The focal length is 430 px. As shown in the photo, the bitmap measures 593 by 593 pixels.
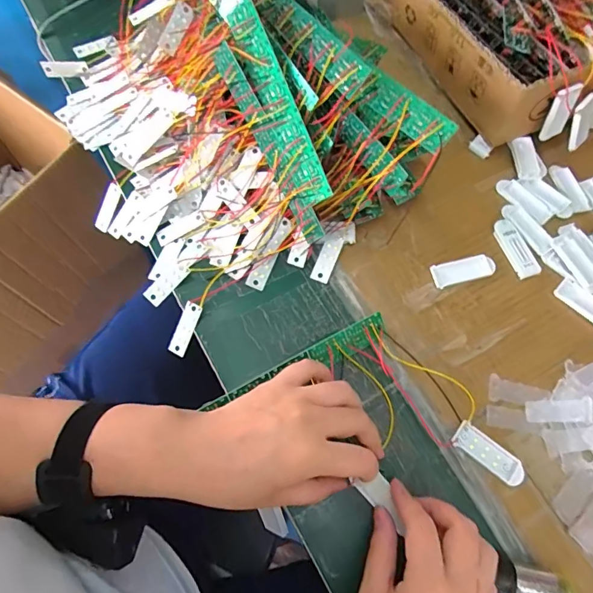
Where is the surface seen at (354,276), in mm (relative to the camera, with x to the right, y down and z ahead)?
(52, -18, 386)

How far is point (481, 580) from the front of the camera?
0.262m

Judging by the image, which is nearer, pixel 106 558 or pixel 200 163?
pixel 106 558

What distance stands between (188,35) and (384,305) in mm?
308

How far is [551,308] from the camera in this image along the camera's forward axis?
0.378 m

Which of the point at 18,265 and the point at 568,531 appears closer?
the point at 568,531

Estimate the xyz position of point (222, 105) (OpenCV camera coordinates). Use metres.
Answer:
(-0.064, -0.165, 0.370)

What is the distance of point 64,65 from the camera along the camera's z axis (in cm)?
45.2

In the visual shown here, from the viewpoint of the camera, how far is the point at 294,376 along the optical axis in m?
0.308

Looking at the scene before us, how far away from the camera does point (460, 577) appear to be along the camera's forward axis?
25.9 centimetres

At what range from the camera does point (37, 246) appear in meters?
0.734

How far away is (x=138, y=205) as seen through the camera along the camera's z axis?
0.401 meters

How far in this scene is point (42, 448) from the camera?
0.290 m

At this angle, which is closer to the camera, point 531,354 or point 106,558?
point 106,558

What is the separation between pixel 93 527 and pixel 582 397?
37.5cm

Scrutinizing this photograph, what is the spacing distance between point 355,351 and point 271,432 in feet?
0.371

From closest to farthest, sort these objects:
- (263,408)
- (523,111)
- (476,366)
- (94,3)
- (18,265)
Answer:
1. (263,408)
2. (476,366)
3. (523,111)
4. (94,3)
5. (18,265)

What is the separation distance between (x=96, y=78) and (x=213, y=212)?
222mm

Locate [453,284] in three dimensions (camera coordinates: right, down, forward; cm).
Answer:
(14.1, -1.1, 38.4)

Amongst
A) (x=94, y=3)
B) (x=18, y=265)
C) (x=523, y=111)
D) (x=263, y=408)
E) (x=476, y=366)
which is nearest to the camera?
(x=263, y=408)

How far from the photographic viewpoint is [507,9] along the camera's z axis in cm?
39.8

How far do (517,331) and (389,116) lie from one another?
212 millimetres

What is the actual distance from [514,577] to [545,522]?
0.055 metres
